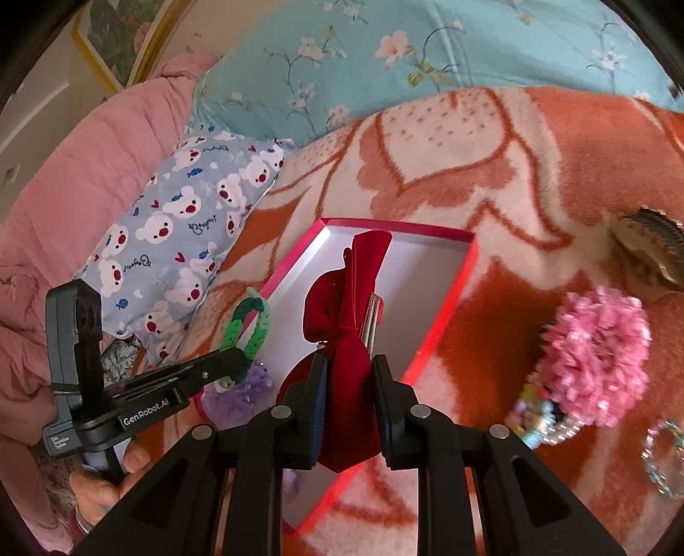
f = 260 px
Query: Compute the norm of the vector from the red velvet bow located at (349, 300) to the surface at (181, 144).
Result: 606 millimetres or so.
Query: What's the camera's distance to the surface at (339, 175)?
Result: Looks like 400 millimetres.
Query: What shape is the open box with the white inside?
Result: Rectangular, with low sides
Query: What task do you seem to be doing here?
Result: You seem to be gathering hair accessories and sorting them into a box on the bed.
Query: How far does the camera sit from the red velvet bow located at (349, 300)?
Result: 138 millimetres.
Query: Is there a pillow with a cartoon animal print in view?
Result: Yes, a pillow printed with cartoon animals is lying on the left.
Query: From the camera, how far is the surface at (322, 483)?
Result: Its depth is about 159 millimetres.
